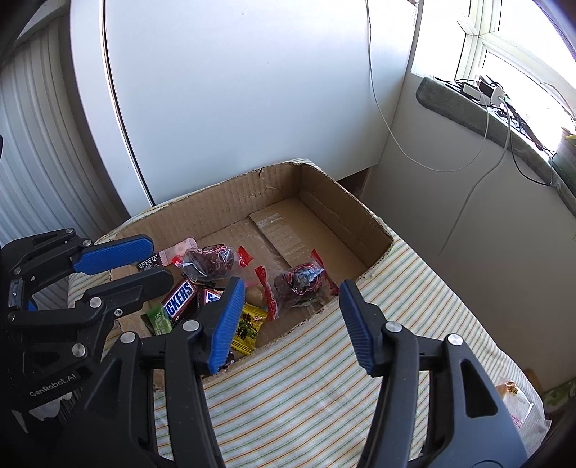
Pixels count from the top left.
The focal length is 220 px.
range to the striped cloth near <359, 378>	17cm.
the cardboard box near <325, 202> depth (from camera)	28cm.
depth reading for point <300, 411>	15cm.
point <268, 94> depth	29cm.
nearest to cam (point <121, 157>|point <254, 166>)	Point <121, 157>.
